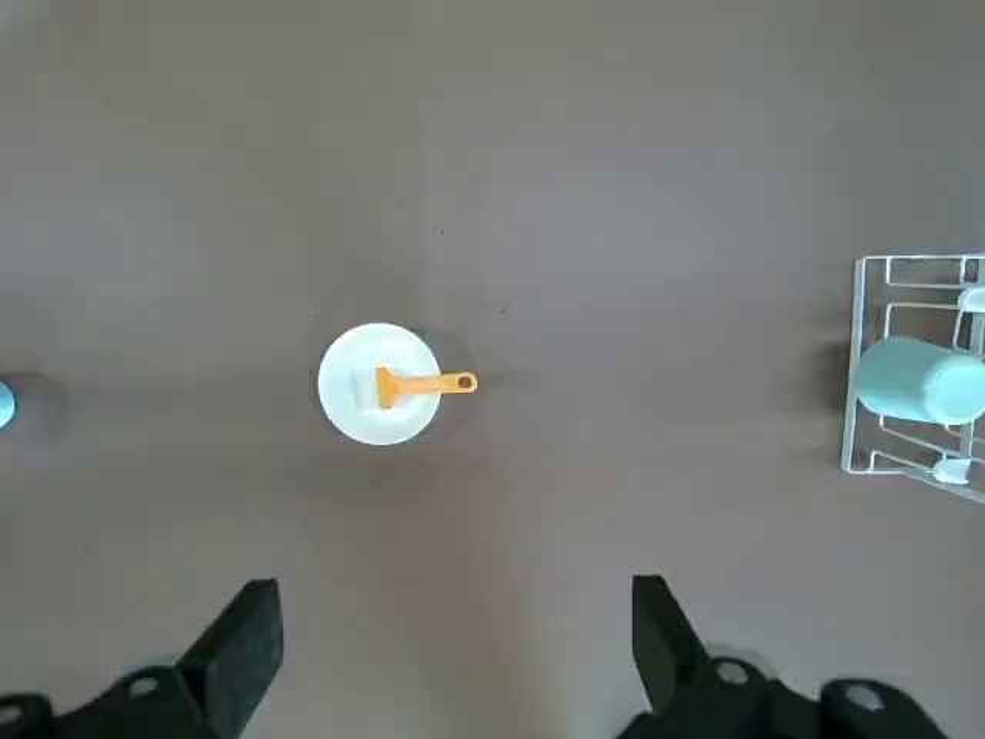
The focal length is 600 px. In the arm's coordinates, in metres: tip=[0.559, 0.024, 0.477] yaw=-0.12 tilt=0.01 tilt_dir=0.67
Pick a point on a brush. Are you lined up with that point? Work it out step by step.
Brush: pixel (424, 385)
Spot straight below the gripper: (485, 374)
Error right in the image ~ -0.061 m
Error up in the image ~ -0.006 m
Image right, in the arm's axes = (cos(yaw), sin(yaw)) = (cos(-0.12), sin(-0.12)) = (0.993, -0.120)
Image up, in the arm's axes = (-sin(yaw), cos(yaw)) = (0.120, 0.993)
Move = error right * image right + error up * image up = -0.061 * (0.993, -0.120) + (-0.006) * (0.120, 0.993) = (-0.061, 0.001) m
Goal = tip + move = (0.559, 0.024) + (-0.061, 0.001) = (0.498, 0.025) m
Length of the move = sqrt((-0.061)**2 + 0.001**2) = 0.061 m
Lined up (within 0.02 m)? 0.061 >= 0.02, so no
